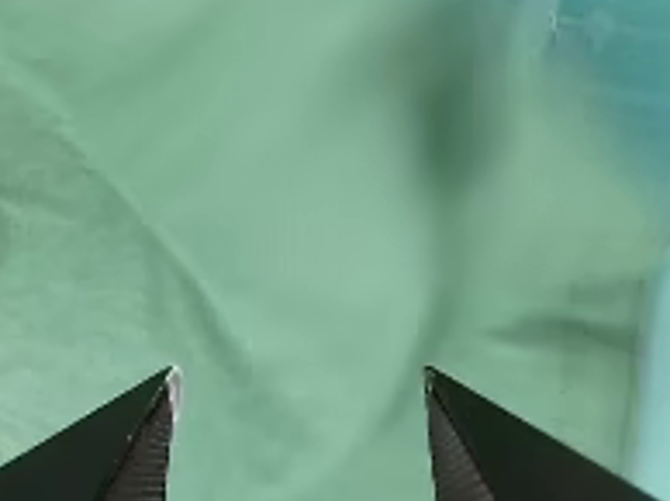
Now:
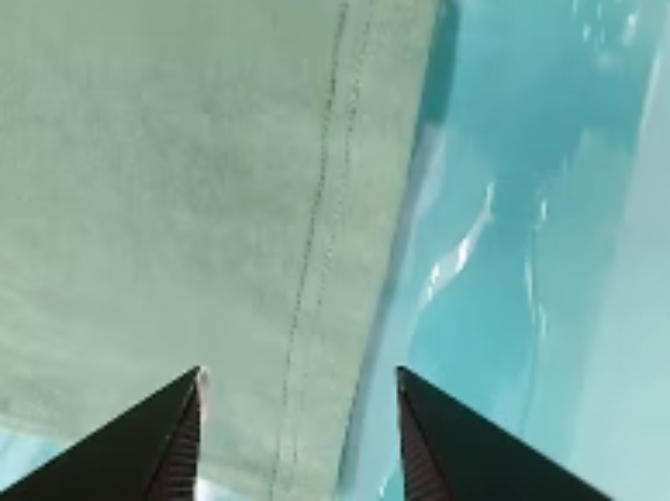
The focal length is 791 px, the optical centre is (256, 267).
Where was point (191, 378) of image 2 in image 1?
on the gripper
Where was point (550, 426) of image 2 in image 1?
out of view
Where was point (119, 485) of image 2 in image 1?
on the gripper
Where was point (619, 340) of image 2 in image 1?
out of view
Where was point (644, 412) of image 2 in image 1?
out of view
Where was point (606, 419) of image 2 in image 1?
out of view
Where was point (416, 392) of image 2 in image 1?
on the gripper
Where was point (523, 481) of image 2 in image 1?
on the gripper
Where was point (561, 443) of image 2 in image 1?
out of view
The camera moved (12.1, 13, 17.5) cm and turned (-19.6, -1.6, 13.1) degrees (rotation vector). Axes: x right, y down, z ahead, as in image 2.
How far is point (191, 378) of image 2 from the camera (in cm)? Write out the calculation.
In image 1: it moves with the camera, so can't triangulate
Depth by eye ≈ 16.2 cm
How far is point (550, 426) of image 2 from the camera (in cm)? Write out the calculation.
In image 1: out of view, so can't triangulate
Depth by eye ≈ 19.8 cm
